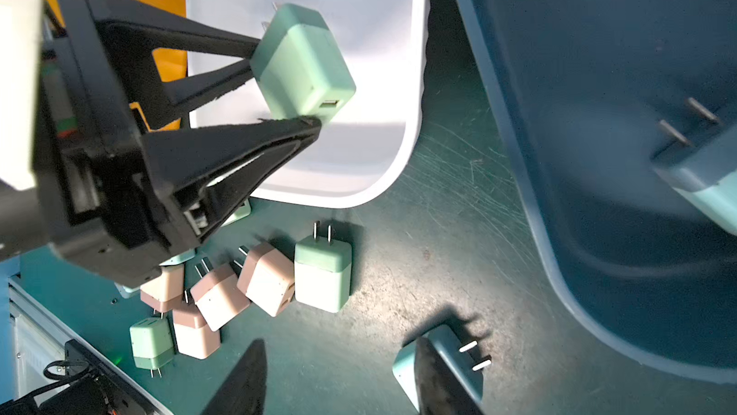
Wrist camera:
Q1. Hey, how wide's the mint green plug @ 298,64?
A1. 0.044 m, roughly.

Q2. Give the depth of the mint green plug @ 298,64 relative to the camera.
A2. Estimated at 0.139 m.

